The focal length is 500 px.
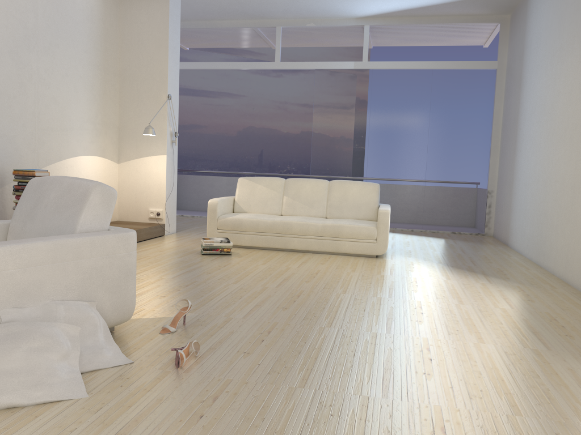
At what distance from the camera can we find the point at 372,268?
5087 mm

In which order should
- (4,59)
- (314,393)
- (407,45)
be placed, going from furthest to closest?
(407,45), (4,59), (314,393)

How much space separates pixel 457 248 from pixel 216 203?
10.7ft

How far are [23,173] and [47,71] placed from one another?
1371 mm

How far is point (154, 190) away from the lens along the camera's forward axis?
22.3 ft

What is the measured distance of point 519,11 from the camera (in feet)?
24.3

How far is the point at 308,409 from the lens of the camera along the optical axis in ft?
6.57

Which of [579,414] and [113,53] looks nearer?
[579,414]

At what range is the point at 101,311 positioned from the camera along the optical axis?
2.60 m

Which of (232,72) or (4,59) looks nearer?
(4,59)

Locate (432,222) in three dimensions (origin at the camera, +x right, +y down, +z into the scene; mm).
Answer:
(2422, 83, 8610)

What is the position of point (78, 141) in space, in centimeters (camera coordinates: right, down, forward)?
(-253, -90, 599)

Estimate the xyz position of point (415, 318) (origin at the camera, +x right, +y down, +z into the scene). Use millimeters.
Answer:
(832, 673, 3345)

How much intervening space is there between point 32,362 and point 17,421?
26cm

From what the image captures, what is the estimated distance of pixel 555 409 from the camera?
2.09 meters

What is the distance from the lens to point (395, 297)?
3.91 metres

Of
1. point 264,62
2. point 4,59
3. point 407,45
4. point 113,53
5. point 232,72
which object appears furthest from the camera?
point 232,72

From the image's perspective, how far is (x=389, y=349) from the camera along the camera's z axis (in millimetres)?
2734

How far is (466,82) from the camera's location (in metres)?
8.31

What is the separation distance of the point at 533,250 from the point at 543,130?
1.40 meters

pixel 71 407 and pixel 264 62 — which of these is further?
pixel 264 62

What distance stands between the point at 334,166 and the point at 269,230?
3297 mm

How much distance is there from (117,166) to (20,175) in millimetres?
2179
